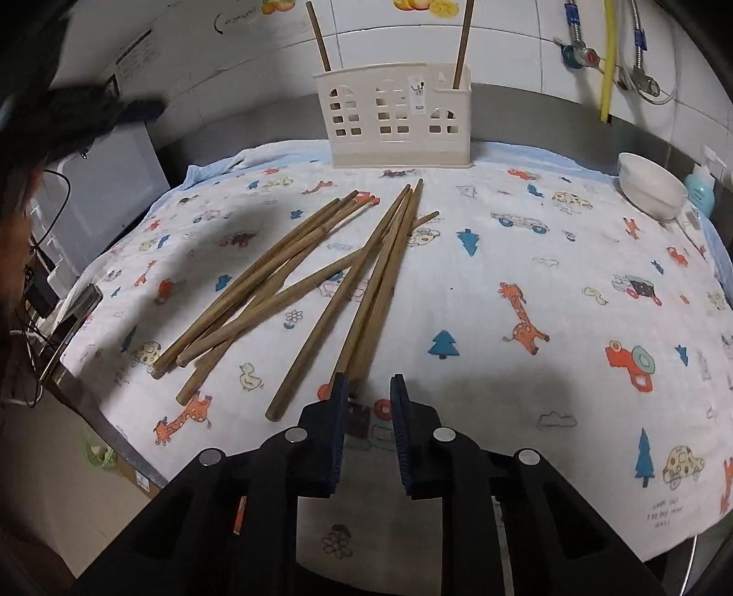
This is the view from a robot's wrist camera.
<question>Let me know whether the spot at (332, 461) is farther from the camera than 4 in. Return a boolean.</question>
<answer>False</answer>
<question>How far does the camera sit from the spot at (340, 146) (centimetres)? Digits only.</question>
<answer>33.6</answer>
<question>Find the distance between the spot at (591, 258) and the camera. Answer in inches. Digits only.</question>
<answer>7.0</answer>
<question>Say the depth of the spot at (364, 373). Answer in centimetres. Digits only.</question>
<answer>14.5</answer>
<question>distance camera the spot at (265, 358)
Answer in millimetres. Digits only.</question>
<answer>161</answer>
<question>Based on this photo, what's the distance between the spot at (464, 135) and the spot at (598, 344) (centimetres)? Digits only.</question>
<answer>28.8</answer>
